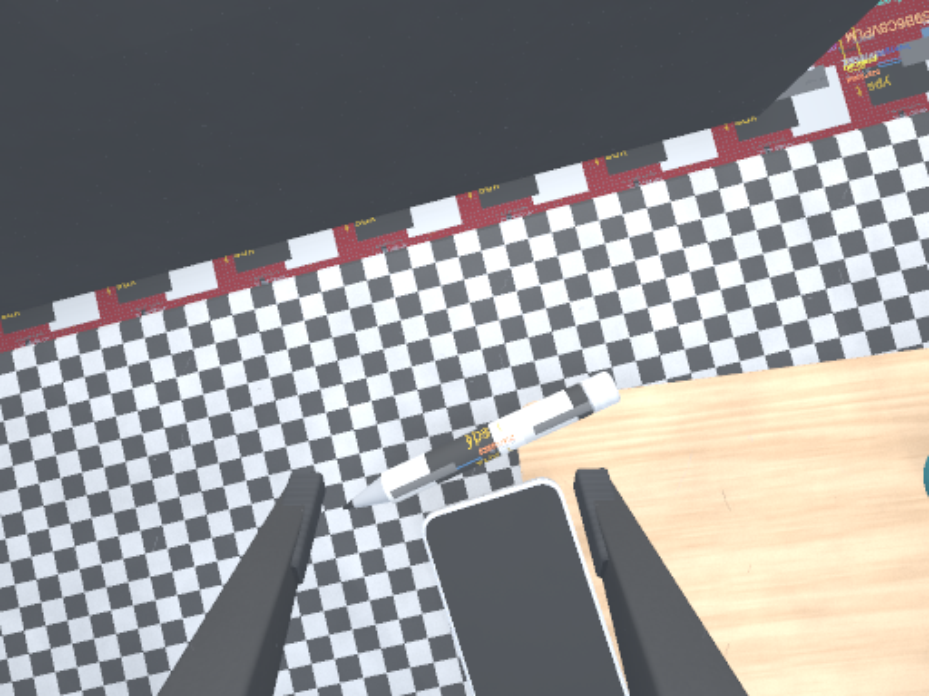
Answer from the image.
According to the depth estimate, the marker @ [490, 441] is 24.4 cm from the camera.
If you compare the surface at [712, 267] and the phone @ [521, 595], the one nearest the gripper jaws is the phone @ [521, 595].
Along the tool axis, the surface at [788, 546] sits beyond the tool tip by 6.3 cm.
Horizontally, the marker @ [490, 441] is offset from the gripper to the right.
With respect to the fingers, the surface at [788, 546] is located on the right.
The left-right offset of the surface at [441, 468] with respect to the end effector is 0.5 cm left.
